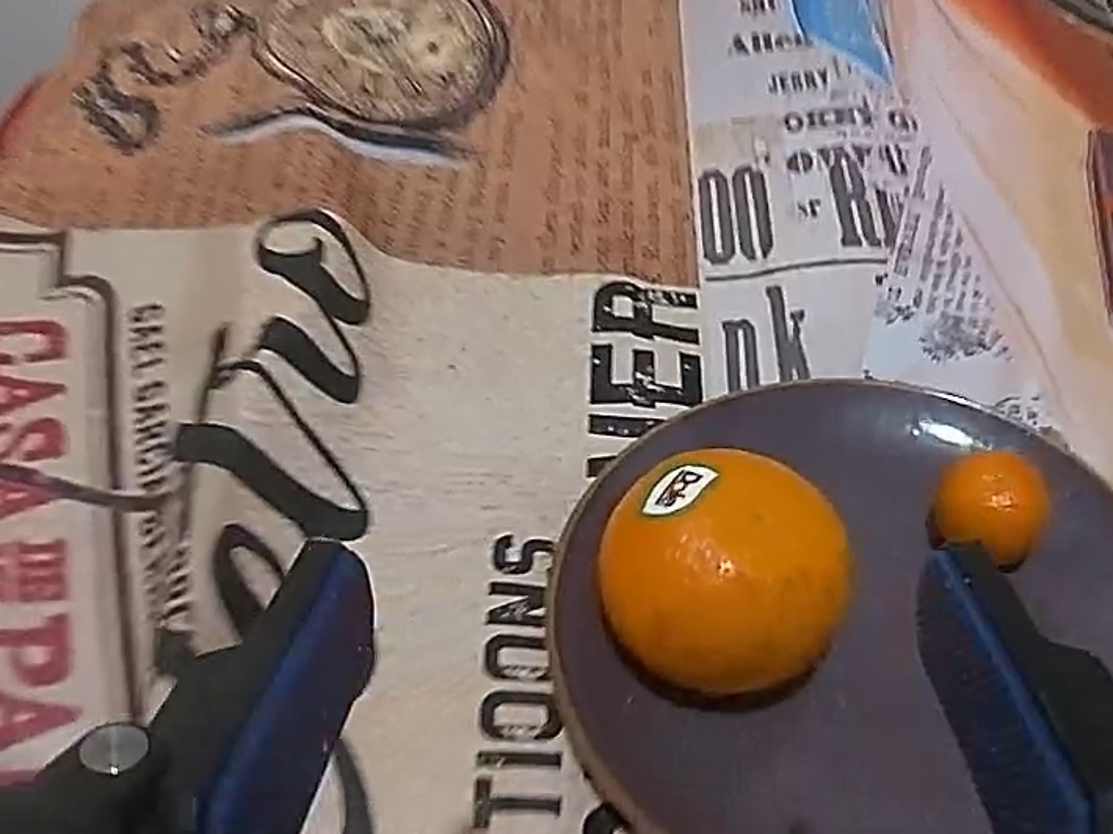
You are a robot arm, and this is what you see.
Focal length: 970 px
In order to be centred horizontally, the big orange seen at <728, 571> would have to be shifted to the left.
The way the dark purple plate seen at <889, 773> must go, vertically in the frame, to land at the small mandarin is up.
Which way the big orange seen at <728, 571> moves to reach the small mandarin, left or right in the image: right.
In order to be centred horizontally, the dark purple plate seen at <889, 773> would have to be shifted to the left.
